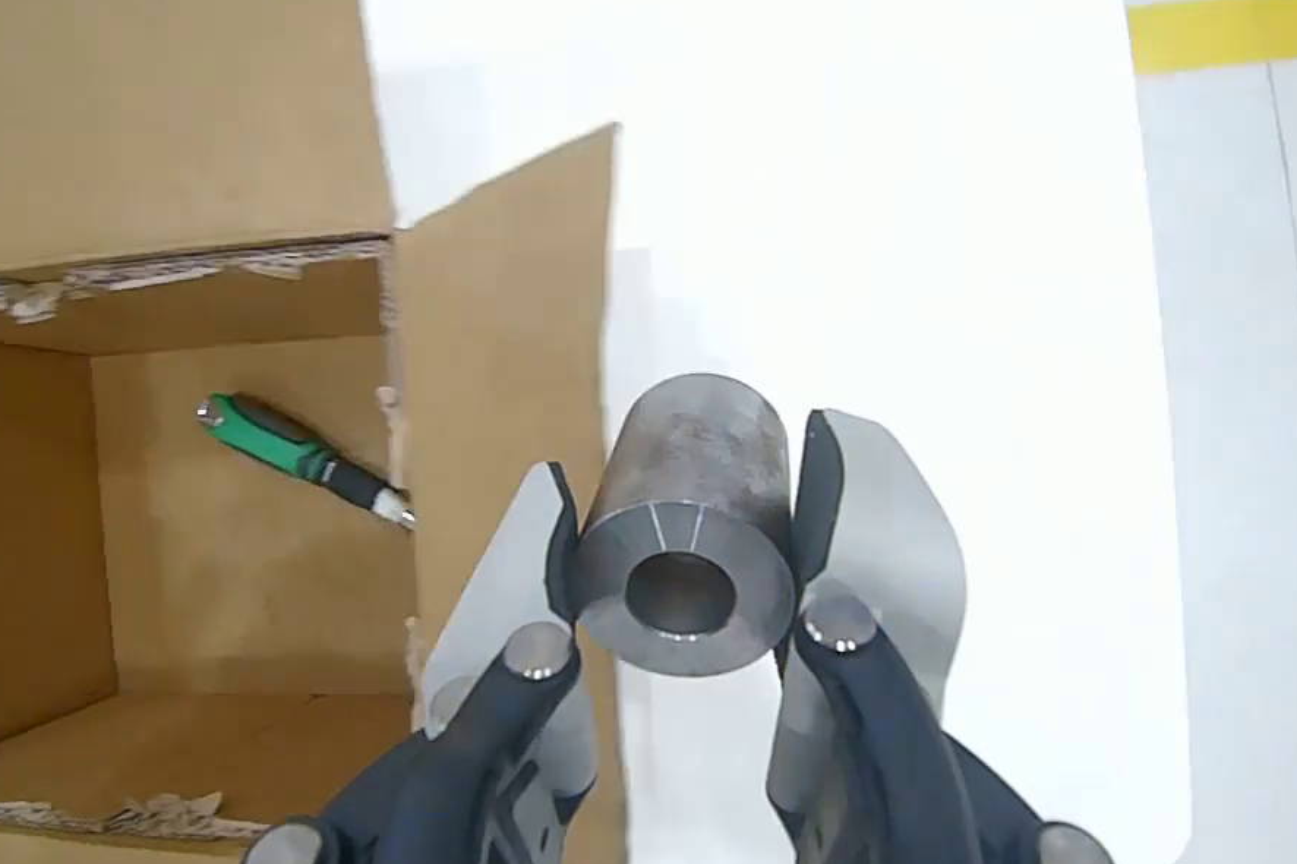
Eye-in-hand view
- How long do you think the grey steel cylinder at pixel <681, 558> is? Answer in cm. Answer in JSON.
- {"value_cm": 5.4}
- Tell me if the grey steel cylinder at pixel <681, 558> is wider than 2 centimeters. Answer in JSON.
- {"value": true}
